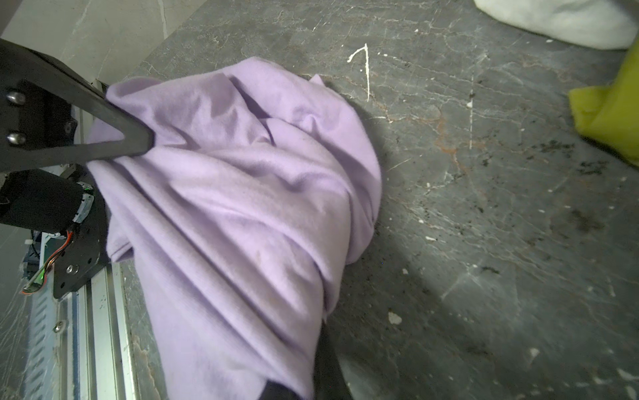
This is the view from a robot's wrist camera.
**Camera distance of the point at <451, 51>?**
That's 18.9 centimeters.

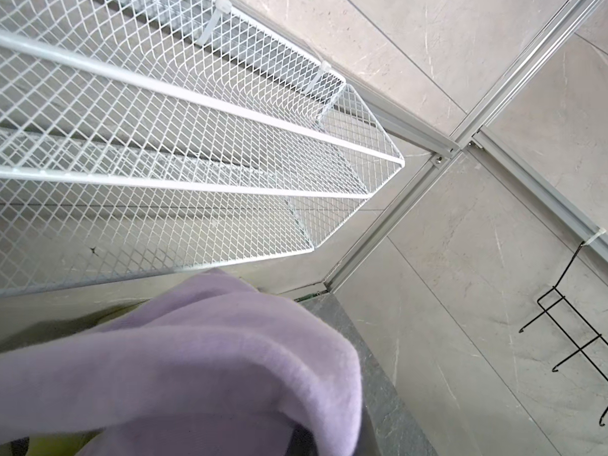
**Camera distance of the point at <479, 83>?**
That's 56.0 centimeters.

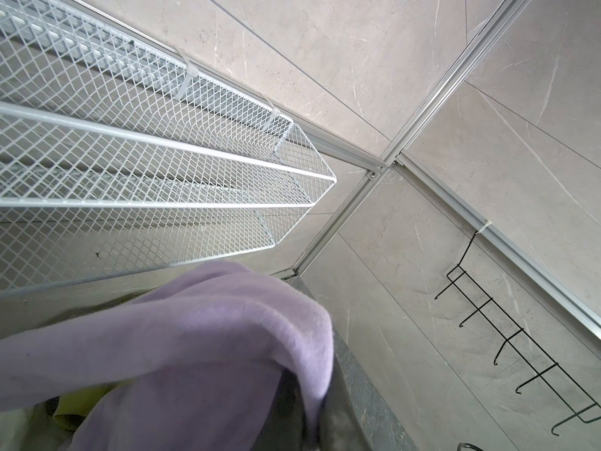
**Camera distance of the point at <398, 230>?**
That's 69.7 centimeters.

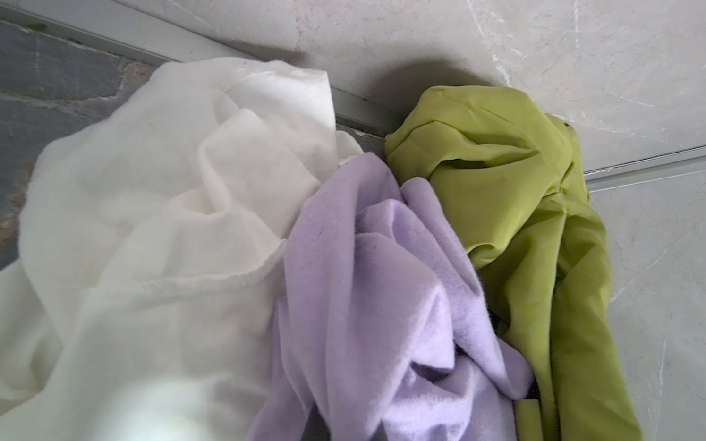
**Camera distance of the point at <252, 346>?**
That's 11.2 centimeters.

